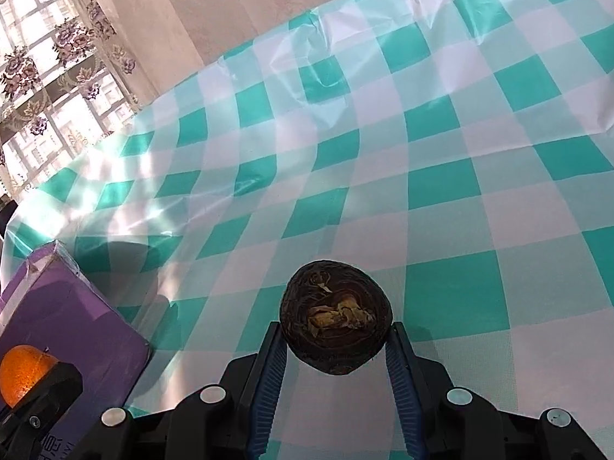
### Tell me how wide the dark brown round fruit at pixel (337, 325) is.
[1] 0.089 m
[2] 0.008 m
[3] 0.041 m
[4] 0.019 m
3

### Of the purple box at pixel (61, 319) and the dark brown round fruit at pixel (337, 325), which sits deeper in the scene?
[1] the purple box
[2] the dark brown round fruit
1

